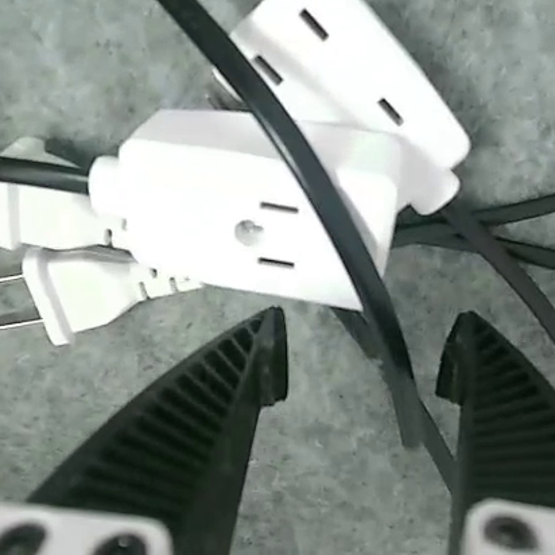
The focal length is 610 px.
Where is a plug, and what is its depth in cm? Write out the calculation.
Pixel: (82, 288)
Edge pixels: (70, 251), (102, 325)
Apparent size = sqrt((102 - 70)**2 + (325 - 251)**2) = 81 px
True size ~ 2.0 cm
Distance = focal length * true size / apparent size = 610 * 2.0 / 81 = 15.1 cm
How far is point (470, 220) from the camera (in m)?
0.153
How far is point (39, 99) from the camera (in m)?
0.138
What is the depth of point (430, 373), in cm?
17.4
